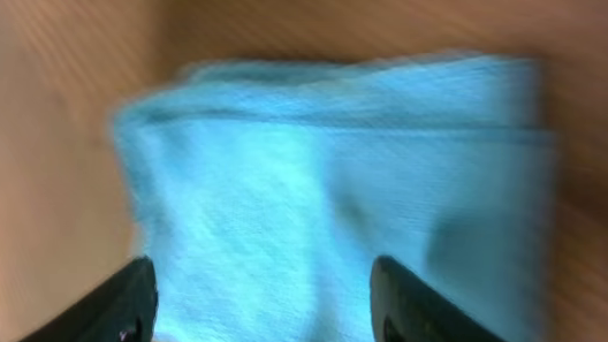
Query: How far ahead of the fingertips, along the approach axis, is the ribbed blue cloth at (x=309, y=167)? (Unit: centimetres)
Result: 6.4 centimetres
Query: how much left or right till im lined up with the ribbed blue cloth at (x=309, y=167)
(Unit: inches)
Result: 0.8 inches right
